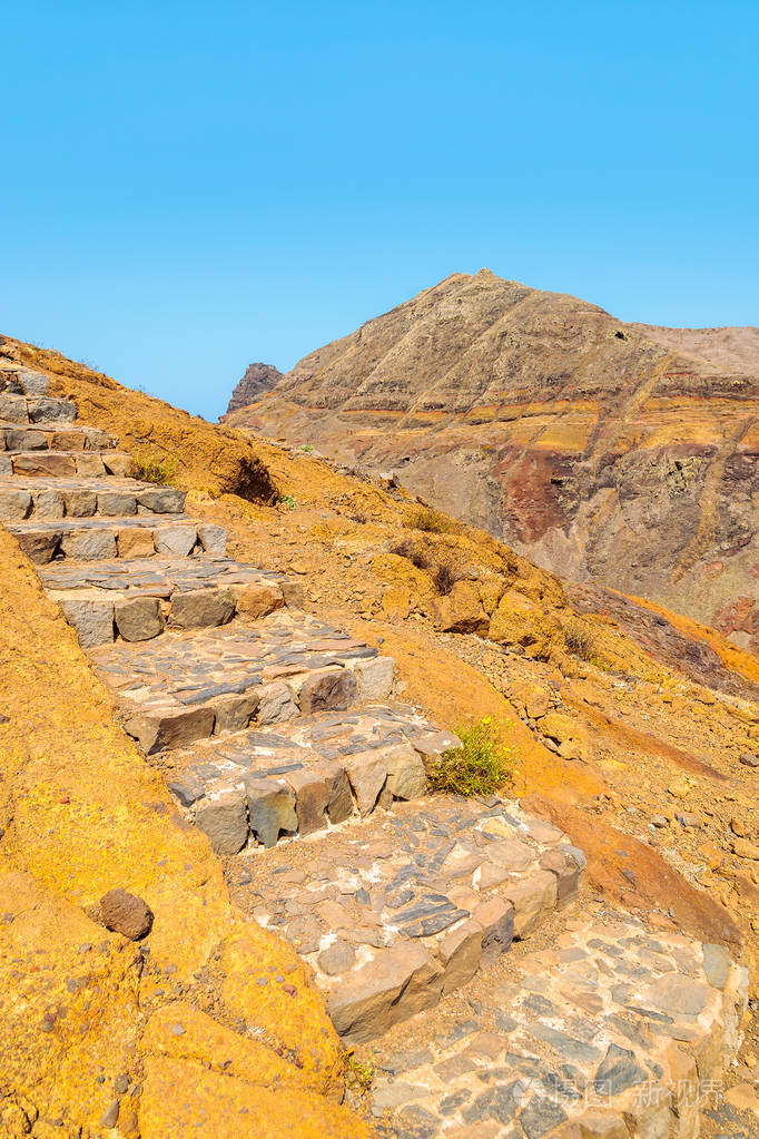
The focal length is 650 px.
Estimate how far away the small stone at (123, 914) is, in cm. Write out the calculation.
Opposite edges: (99, 900), (151, 927)
Real size ≈ 22.9 cm
Apparent size = √((151 - 99)² + (927 - 900)²) = 59 px
Depth = focal length × real size / apparent size = 650 × 22.9 / 59 = 252.3 cm
